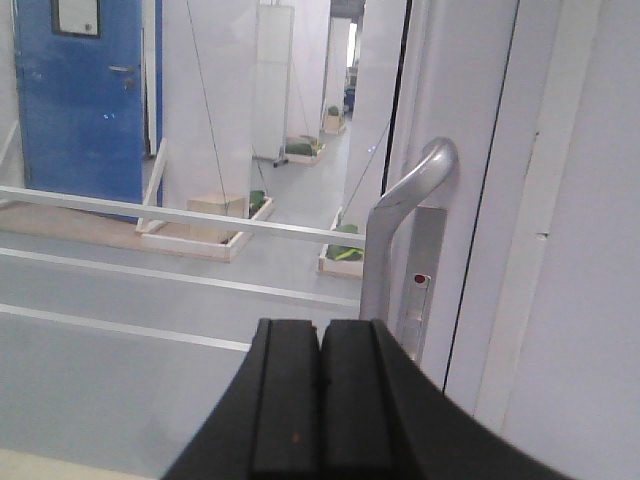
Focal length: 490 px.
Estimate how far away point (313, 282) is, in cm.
47.6
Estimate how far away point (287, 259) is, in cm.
47.0
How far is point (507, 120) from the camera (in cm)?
40.4
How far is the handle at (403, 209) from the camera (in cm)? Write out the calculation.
Physical size ≈ 15.3 cm
Endpoints: (360, 307), (434, 139)
Size in pixels = √((434 - 360)² + (307 - 139)²) = 184 px
Depth = focal length · physical size / size in pixels = 490 · 15.3 / 184 = 40.7 cm
